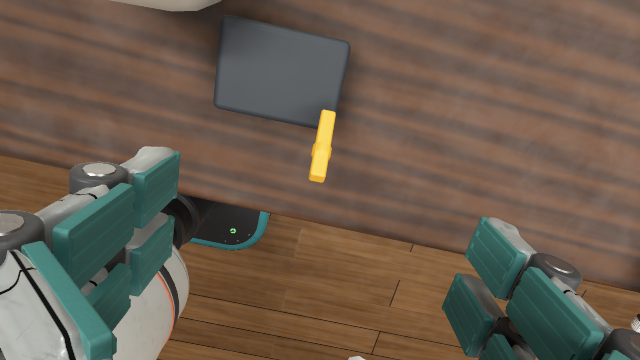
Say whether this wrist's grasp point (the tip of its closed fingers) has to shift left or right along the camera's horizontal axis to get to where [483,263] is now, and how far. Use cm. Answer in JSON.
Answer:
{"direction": "right", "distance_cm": 6.1}

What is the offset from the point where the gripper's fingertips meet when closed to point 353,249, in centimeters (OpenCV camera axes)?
(13.3, 25.5, 127.4)

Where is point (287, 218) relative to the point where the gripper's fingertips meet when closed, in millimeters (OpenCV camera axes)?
(-127, 126, 1230)

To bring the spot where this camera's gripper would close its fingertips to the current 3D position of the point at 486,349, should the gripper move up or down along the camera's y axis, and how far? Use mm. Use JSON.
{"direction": "down", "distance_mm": 36}

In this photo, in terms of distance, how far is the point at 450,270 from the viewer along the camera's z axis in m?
1.45

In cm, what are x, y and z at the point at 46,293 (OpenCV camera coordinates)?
(-4.7, 1.9, 6.1)

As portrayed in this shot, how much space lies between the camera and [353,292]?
149.9 centimetres

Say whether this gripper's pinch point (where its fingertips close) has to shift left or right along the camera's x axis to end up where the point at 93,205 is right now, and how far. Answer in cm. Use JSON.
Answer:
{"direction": "left", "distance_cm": 5.7}

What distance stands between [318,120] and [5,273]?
35.0 cm

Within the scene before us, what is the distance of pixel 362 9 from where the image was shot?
1.311ft

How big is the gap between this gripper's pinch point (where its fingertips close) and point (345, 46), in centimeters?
27.9

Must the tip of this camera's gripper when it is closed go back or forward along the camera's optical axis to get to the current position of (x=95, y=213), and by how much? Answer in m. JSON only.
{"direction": "back", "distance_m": 0.062}

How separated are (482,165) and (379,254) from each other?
3.331 feet

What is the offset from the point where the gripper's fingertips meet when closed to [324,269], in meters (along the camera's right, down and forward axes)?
(0.017, 0.344, 1.312)

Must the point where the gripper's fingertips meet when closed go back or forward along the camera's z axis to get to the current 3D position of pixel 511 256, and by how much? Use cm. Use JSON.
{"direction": "back", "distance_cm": 2.8}

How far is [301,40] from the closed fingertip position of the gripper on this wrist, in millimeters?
280

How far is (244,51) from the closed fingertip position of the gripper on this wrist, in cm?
29.0

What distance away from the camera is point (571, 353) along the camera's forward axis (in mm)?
90

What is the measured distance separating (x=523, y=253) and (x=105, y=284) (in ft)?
0.43

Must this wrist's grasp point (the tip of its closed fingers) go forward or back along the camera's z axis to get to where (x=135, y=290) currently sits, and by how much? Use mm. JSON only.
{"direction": "back", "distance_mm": 24}
